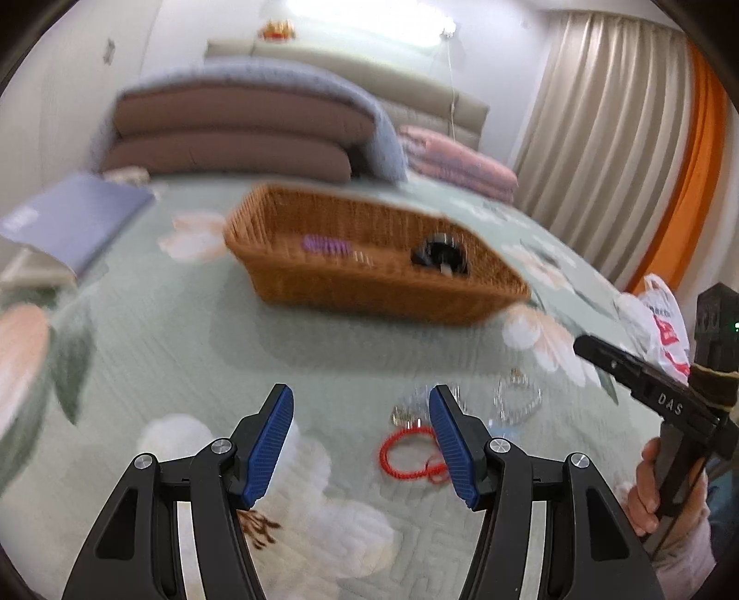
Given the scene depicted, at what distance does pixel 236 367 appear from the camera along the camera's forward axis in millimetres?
178

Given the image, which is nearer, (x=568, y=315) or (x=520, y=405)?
(x=520, y=405)

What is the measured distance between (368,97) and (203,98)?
0.385 m

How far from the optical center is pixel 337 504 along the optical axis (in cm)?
12.8

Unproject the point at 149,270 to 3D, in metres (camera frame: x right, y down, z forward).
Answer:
(-0.217, -0.046, 0.226)

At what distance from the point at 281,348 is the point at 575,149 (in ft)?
7.126

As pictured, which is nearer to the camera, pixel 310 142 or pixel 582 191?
pixel 310 142

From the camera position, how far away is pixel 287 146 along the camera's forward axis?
0.538 metres

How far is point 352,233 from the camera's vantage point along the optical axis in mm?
350

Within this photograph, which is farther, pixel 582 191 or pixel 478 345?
pixel 582 191

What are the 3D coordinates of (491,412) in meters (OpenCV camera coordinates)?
(0.101, 0.077, 0.202)

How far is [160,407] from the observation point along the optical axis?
5.35 inches

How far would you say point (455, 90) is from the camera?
1.418 meters

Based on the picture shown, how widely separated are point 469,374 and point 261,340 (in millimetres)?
173

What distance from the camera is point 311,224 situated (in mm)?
333

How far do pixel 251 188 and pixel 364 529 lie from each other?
0.554 m

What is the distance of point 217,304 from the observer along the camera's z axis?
218 mm

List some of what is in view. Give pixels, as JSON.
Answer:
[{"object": "white plastic bag", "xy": [661, 319]}, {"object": "red cord bracelet", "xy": [409, 455]}, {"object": "clear bead bracelet", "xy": [517, 402]}]
